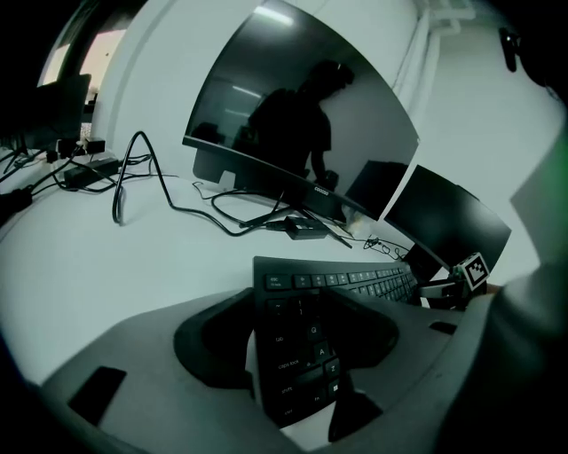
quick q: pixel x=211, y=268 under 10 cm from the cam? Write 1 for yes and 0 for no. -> 0
